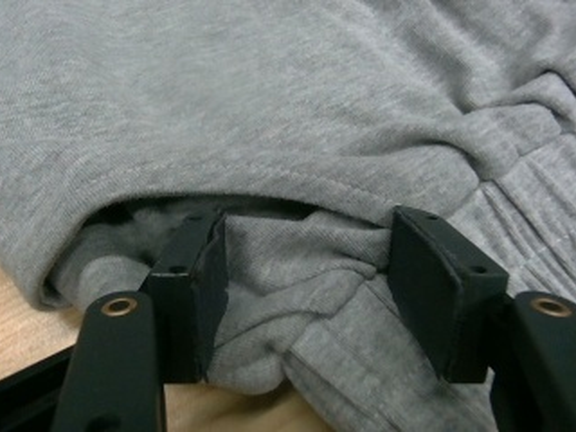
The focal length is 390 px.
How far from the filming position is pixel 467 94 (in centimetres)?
14.1

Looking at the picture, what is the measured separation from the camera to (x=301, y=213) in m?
0.098

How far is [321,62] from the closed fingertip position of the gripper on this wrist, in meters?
0.078

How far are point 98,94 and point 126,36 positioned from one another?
4.4 cm

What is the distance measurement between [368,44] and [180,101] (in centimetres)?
8.3

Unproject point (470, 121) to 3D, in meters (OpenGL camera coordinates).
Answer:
(0.055, 0.028, -0.120)

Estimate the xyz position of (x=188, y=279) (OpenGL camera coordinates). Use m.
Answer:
(-0.017, -0.011, -0.066)

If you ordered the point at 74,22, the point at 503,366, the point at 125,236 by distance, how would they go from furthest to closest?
1. the point at 74,22
2. the point at 125,236
3. the point at 503,366

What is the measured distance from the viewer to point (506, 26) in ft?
0.564

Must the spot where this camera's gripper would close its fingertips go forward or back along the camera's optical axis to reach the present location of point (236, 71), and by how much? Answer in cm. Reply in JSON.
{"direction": "forward", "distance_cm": 3.0}

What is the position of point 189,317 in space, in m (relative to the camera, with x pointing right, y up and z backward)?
(-0.017, -0.018, -0.067)

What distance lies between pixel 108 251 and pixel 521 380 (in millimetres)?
82

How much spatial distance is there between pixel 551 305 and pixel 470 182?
4.8 centimetres

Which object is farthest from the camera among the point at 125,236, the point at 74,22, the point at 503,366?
the point at 74,22

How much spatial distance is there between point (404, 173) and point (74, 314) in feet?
0.294

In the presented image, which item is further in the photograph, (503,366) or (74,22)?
(74,22)

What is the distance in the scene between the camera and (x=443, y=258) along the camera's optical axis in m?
0.076

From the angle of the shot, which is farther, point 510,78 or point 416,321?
point 510,78

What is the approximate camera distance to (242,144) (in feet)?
0.388

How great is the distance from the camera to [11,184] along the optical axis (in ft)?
0.275

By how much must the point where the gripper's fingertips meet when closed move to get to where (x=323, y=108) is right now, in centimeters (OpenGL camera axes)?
(0.7, 4.4, -1.9)

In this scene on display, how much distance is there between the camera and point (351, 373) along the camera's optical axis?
8.2 centimetres

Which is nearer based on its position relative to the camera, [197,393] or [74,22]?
[197,393]

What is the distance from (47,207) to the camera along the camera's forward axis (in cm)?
8.1

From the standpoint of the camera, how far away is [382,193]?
0.321 ft

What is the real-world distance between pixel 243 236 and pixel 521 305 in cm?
5.6

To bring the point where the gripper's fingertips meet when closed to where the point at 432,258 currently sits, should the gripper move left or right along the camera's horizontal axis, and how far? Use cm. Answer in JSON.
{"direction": "right", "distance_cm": 2.4}
